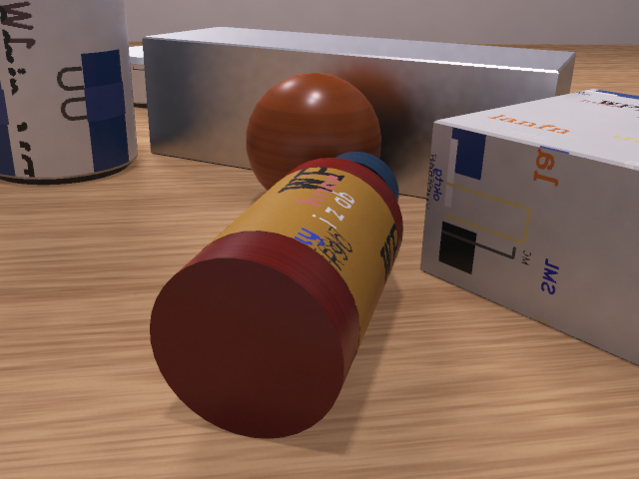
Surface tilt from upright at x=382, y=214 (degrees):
34
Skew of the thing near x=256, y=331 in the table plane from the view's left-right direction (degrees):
74
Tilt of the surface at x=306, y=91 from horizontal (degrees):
33
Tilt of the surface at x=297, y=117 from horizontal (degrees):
58
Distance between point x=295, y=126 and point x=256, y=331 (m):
0.130
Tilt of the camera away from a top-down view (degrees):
67
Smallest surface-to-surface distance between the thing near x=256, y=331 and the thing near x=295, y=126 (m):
0.013
